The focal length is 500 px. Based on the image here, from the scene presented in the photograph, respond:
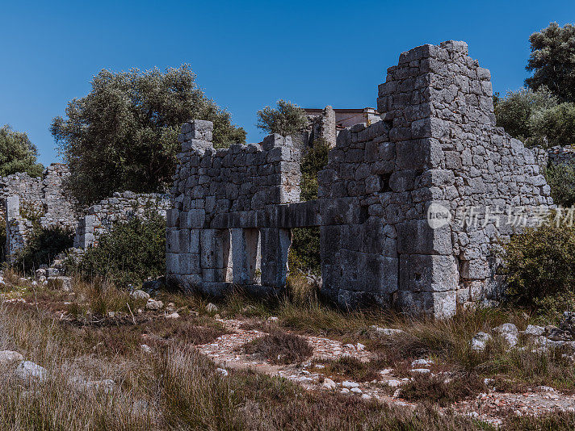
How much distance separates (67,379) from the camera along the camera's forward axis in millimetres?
4484

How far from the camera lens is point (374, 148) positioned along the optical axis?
337 inches

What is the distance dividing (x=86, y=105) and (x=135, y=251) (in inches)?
274

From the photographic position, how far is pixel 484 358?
5718 millimetres

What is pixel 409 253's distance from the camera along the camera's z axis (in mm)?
7891

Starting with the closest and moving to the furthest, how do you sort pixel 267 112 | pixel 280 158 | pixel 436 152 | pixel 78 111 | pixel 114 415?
pixel 114 415
pixel 436 152
pixel 280 158
pixel 78 111
pixel 267 112

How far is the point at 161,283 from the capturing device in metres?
13.0

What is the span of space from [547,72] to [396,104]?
21.3m

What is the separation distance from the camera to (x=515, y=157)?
9.23m

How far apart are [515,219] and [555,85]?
19.6 meters

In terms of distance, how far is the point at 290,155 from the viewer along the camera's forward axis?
10188 mm

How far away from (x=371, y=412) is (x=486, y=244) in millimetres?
5017

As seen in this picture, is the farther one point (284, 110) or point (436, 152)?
point (284, 110)

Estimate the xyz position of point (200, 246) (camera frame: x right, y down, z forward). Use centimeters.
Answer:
(-210, 75, 1200)

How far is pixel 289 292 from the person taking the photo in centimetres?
987

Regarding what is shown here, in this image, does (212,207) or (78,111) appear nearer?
(212,207)

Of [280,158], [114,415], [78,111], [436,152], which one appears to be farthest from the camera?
[78,111]

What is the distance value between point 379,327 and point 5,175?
3321 cm

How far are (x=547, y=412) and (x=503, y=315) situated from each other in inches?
139

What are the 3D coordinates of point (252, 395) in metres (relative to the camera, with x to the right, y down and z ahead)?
(-0.34, 1.74, 4.82)

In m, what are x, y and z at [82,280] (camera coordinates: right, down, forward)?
(-5.36, 1.70, 12.99)

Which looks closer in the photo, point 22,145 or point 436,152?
point 436,152

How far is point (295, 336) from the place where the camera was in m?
7.40
